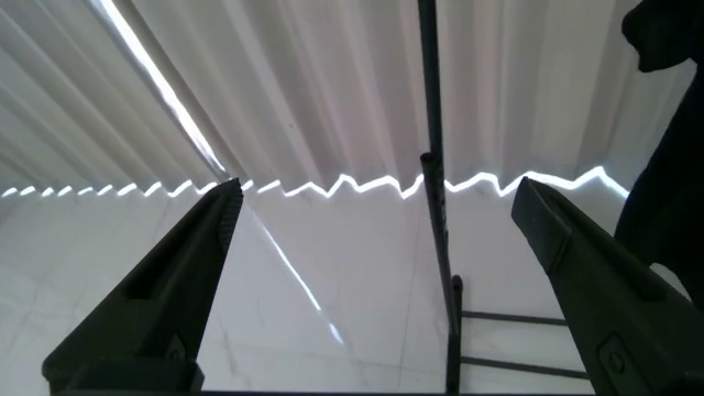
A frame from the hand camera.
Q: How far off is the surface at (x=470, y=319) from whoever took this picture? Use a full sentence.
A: Relative to the camera, the surface at (x=470, y=319) sits at a depth of 111.1 cm.
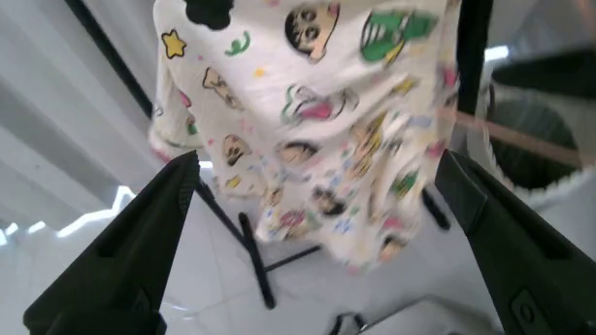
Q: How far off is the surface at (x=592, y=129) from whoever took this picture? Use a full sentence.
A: Relative to the camera, the surface at (x=592, y=129) sits at a depth of 90.6 cm.
